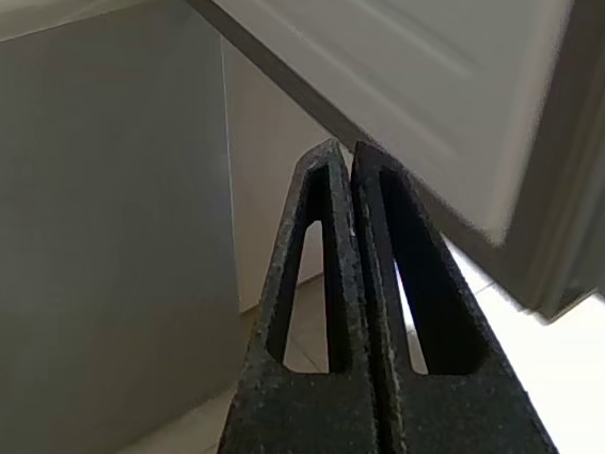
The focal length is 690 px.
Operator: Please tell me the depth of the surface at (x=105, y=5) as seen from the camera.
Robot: 67.3 centimetres
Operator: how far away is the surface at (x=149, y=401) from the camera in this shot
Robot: 109.3 centimetres
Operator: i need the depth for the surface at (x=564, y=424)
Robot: 117.7 centimetres
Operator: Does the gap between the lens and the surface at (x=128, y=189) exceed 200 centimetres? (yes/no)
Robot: no
